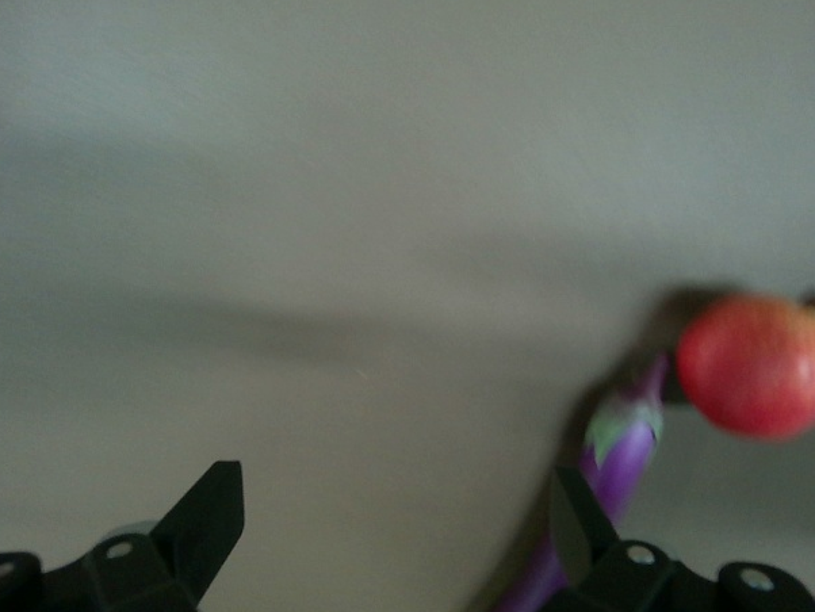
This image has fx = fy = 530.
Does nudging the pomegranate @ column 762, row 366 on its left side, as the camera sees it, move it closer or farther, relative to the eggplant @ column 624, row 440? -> farther
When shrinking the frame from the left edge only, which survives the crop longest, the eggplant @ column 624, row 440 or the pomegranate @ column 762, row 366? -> the pomegranate
